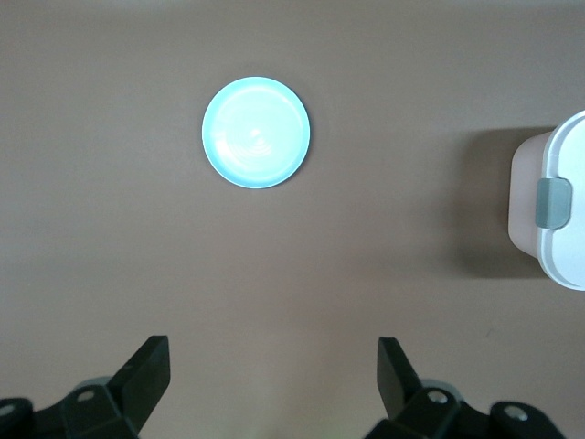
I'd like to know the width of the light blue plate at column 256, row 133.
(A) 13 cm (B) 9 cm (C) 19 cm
(C)
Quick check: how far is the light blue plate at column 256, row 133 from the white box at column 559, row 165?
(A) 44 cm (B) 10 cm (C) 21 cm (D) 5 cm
(A)
